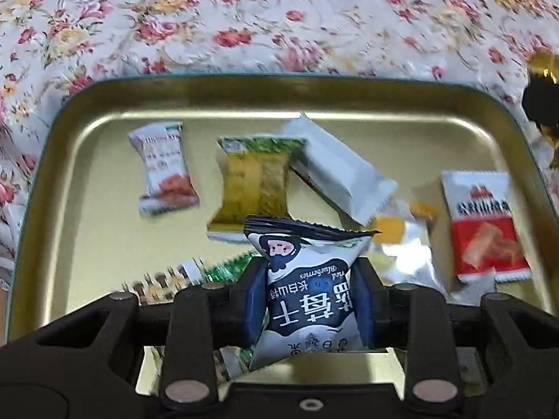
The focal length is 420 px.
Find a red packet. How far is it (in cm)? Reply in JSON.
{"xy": [485, 240], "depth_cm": 24.2}
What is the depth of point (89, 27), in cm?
27.5
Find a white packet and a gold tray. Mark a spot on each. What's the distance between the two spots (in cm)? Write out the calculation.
White packet: pixel (329, 164), depth ≈ 25.0 cm
Gold tray: pixel (88, 243), depth ≈ 22.8 cm
Difference in the image plane ≈ 15.5 cm
Depth difference = 25.0 − 22.8 = 2.2 cm
Total distance = √(difference in the image plane² + depth difference²) = √(15.5² + 2.2²) = 15.7 cm
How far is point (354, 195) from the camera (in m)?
0.244
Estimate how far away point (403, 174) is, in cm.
27.5
